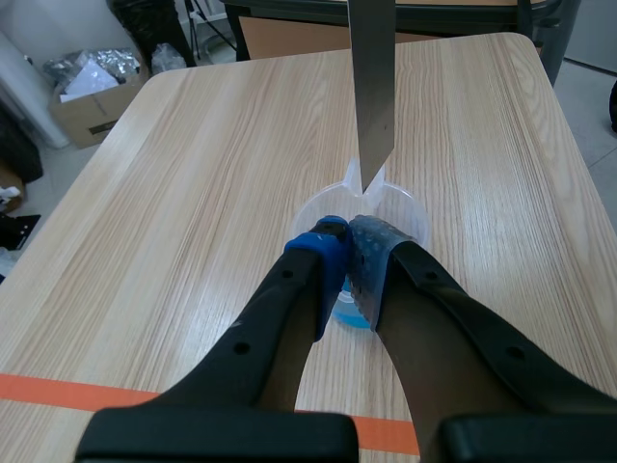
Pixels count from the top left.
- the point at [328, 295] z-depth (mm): 112
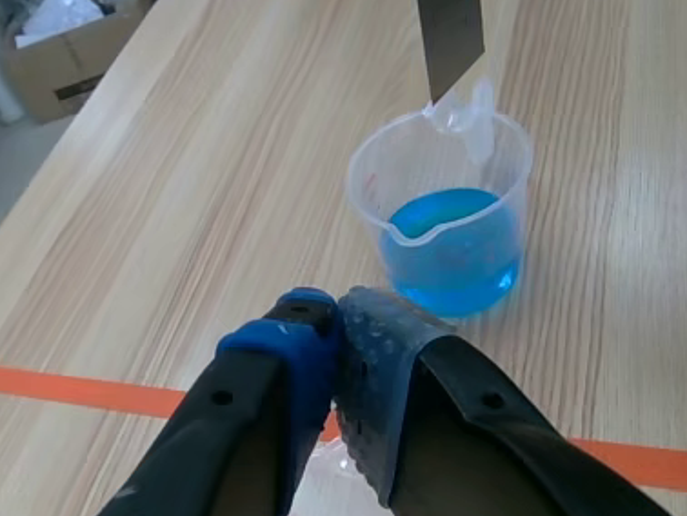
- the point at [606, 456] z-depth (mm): 336
